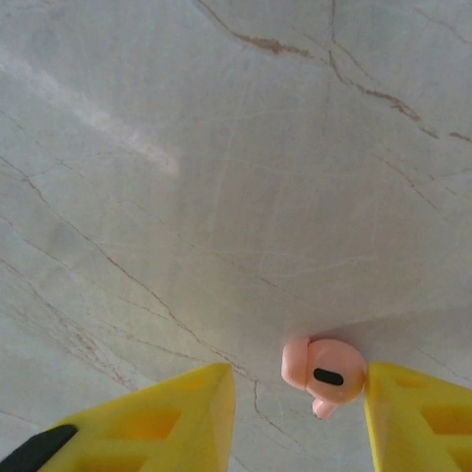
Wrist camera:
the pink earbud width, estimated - 0.8 in
